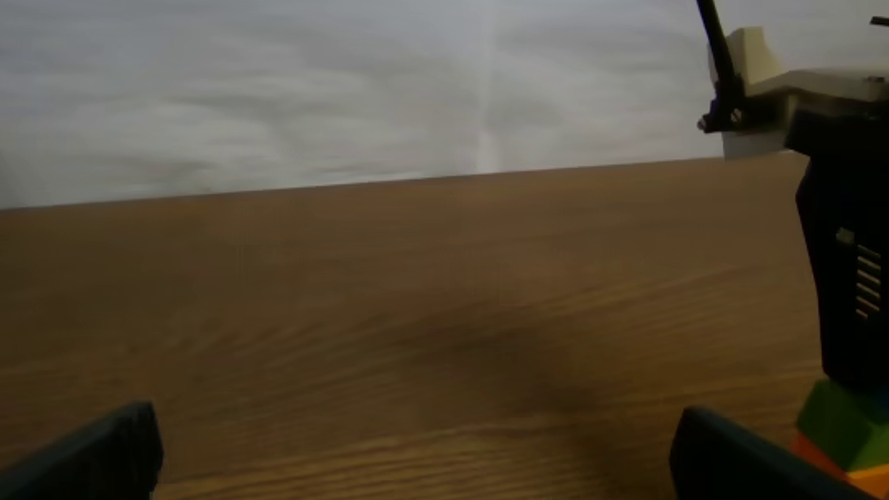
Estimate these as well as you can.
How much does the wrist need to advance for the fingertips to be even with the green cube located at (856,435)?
About 9.9 cm.
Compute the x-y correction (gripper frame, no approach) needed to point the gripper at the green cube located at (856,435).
The gripper should go 17.7 cm to the right and 9.3 cm down.
